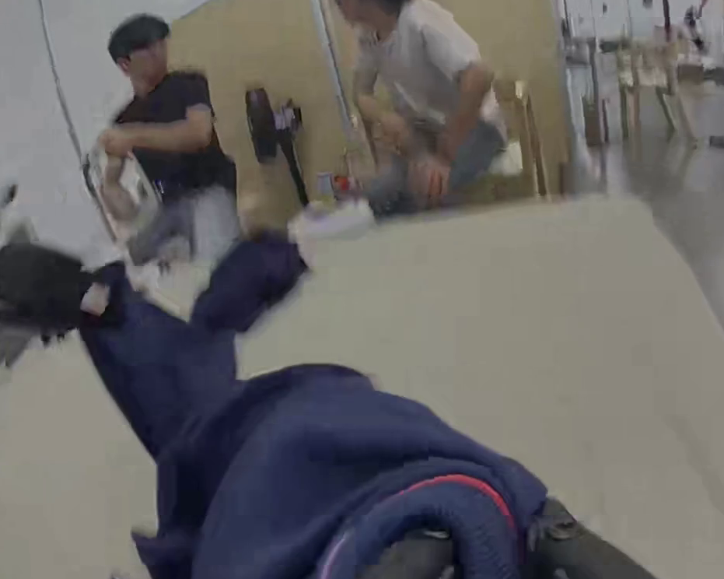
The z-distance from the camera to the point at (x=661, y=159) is 2.26 m.
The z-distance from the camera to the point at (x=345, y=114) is 2.00 m.
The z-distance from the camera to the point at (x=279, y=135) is 1.94 m.
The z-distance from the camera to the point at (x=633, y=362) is 0.44 m.
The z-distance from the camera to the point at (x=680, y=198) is 1.75 m.
